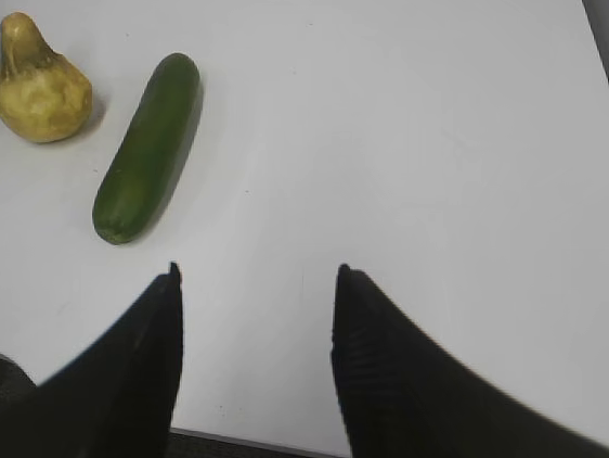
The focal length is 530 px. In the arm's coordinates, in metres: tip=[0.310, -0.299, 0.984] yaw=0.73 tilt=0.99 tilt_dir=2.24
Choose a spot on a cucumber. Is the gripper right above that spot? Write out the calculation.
Cucumber: pixel (145, 149)
Going straight down, the gripper lands at: (220, 442)
Error right in the image ≈ -0.056 m
Error up in the image ≈ 0.179 m
Image right, in the arm's axes = (cos(yaw), sin(yaw)) = (cos(0.73), sin(0.73)) = (0.745, 0.667)
Image up, in the arm's axes = (-sin(yaw), cos(yaw)) = (-0.667, 0.745)
Move = error right × image right + error up × image up = -0.056 × (0.745, 0.667) + 0.179 × (-0.667, 0.745) = (-0.161, 0.096) m
Goal = tip + move = (0.310, -0.299) + (-0.161, 0.096) = (0.149, -0.203) m
Distance to move = √((-0.161)² + 0.096²) = 0.187 m
Lined up (within 0.02 m)? 0.187 ≥ 0.02, so no
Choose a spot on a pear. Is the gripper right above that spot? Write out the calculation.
Pear: pixel (40, 89)
Going straight down, the gripper lands at: (220, 442)
Error right in the image ≈ -0.128 m
Error up in the image ≈ 0.217 m
Image right, in the arm's axes = (cos(yaw), sin(yaw)) = (cos(0.73), sin(0.73)) = (0.745, 0.667)
Image up, in the arm's axes = (-sin(yaw), cos(yaw)) = (-0.667, 0.745)
Move = error right × image right + error up × image up = -0.128 × (0.745, 0.667) + 0.217 × (-0.667, 0.745) = (-0.240, 0.076) m
Goal = tip + move = (0.310, -0.299) + (-0.240, 0.076) = (0.070, -0.223) m
Distance to move = √((-0.240)² + 0.076²) = 0.252 m
Lined up (within 0.02 m)? 0.252 ≥ 0.02, so no
